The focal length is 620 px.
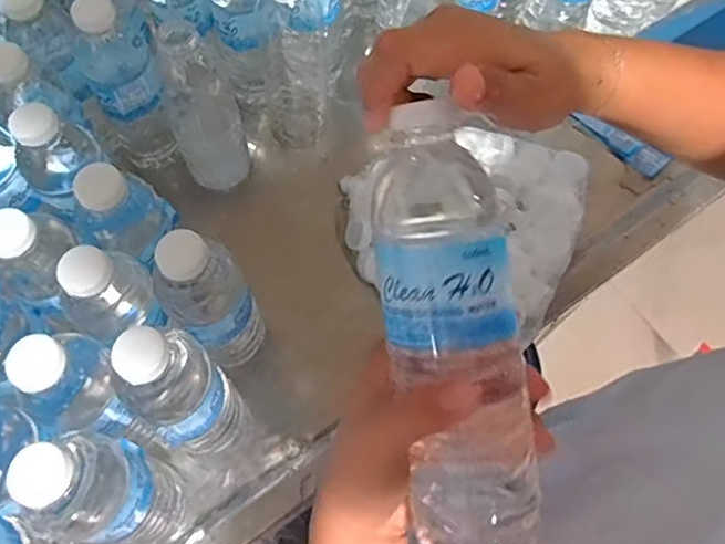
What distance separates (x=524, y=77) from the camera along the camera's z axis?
270 millimetres

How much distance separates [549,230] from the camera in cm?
56.0

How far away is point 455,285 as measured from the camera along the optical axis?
0.882 feet

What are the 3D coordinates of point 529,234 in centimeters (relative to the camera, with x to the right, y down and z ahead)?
(14.6, -3.6, 56.1)

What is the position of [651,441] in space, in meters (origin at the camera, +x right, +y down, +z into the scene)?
(0.136, 0.078, 0.320)

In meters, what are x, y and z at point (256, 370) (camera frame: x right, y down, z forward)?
(-0.096, 0.085, 0.557)

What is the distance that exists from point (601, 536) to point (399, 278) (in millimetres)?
145

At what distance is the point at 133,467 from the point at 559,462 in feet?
0.84

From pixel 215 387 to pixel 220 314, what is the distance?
5.0 cm

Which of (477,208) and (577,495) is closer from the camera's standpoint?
(477,208)

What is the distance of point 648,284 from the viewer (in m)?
1.48

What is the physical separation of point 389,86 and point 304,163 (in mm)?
396

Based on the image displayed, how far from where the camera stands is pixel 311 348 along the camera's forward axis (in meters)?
0.58

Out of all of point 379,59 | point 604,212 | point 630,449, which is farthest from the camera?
point 604,212

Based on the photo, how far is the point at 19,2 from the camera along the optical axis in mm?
438

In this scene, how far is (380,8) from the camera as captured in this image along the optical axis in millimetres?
678

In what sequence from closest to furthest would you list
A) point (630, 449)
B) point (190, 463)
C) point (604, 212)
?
point (630, 449) → point (190, 463) → point (604, 212)

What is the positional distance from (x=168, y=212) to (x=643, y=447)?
34.3 cm

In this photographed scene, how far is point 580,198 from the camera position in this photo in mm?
595

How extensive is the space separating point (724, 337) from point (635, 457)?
1330 mm

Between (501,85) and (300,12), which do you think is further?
(300,12)

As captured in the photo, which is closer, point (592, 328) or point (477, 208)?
point (477, 208)

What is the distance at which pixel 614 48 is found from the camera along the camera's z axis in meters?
0.32
